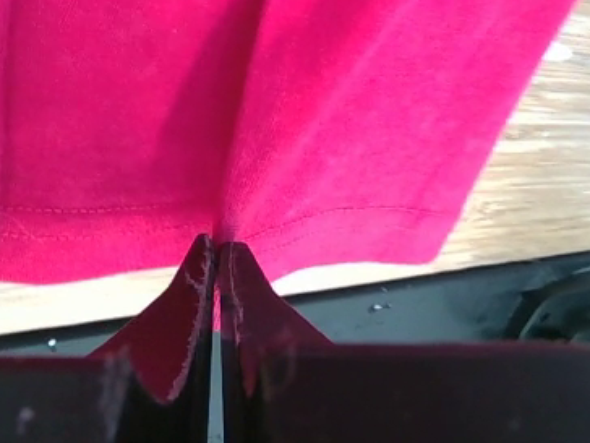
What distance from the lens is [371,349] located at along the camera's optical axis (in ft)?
0.123

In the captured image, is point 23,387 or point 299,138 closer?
point 23,387

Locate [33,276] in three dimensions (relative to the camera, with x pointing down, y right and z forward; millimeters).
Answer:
(14, -64, 152)

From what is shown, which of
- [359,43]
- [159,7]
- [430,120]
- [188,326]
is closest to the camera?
[188,326]

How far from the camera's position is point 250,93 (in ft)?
0.466

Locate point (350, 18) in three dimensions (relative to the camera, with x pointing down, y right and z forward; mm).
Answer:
(-46, 13, 145)

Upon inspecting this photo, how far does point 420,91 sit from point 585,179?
0.132 metres

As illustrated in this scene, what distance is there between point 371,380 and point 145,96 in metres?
0.111

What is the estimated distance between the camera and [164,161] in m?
0.145

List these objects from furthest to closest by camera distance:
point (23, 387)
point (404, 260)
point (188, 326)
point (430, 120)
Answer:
point (404, 260)
point (430, 120)
point (188, 326)
point (23, 387)

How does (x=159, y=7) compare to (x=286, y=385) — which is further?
(x=159, y=7)

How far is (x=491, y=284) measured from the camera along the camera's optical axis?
0.280 m

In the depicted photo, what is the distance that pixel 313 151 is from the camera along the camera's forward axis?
159 millimetres

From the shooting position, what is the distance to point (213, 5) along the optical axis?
0.427ft

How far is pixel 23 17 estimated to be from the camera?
0.366 ft

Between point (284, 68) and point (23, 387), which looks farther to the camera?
point (284, 68)

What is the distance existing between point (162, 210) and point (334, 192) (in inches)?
2.12

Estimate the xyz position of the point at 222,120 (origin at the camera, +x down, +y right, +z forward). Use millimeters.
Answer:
(-23, -17, 146)

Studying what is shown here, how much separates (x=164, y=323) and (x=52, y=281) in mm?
73

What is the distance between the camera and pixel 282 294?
0.704ft

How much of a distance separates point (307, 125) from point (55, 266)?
0.231ft

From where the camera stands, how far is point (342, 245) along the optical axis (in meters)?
0.205

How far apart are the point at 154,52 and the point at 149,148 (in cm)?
2.3
